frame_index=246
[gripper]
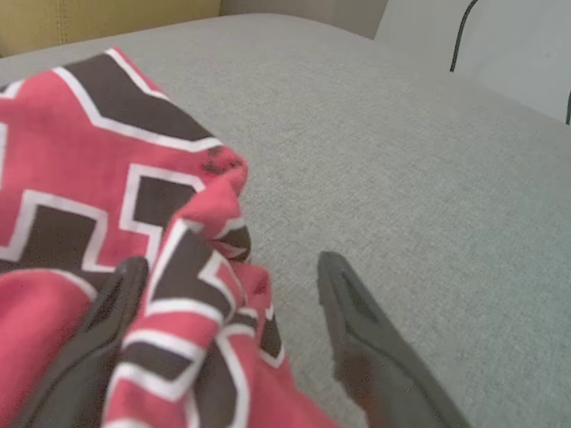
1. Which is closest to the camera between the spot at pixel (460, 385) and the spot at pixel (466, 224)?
The spot at pixel (460, 385).
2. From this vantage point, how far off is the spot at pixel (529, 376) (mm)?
195 millimetres.
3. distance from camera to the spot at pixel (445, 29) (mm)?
756 millimetres.
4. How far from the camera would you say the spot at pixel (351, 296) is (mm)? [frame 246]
93 millimetres.
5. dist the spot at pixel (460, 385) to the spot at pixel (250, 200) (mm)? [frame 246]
124 millimetres.
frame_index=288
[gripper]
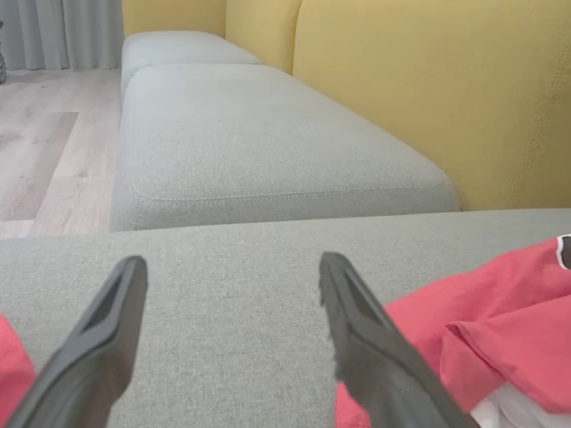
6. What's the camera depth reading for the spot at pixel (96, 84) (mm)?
2887 millimetres.
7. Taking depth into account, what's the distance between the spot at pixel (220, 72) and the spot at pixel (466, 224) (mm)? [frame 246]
219 millimetres.
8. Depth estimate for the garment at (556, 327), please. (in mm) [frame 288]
262 millimetres.
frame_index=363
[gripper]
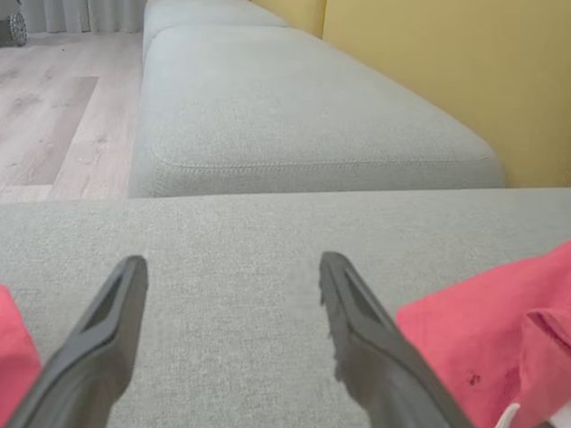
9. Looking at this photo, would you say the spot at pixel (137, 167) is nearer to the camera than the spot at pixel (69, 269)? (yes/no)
No.
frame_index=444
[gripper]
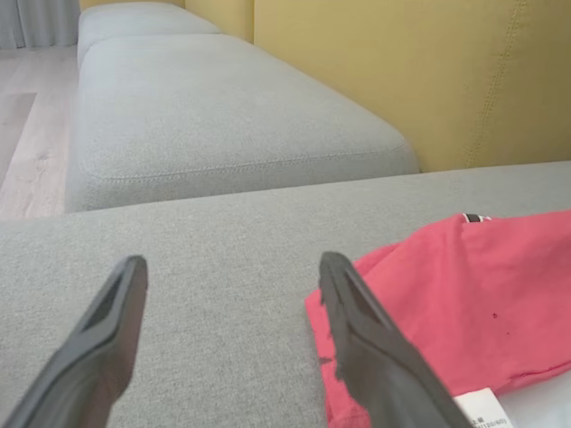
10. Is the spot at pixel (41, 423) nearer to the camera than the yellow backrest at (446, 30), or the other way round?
The spot at pixel (41, 423).
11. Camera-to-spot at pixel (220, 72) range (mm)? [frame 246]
362 millimetres.
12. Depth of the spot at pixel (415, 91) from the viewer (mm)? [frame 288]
949 millimetres.
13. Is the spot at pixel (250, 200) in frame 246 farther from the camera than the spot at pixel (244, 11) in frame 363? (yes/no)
No.
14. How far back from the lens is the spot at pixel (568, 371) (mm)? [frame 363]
208 millimetres.
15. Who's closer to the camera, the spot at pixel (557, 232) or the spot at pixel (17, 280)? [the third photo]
The spot at pixel (17, 280).
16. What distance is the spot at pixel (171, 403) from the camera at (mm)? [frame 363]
221 millimetres.
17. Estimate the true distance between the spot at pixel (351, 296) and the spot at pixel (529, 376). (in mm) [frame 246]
145 millimetres.
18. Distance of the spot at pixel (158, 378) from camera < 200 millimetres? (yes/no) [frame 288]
No.
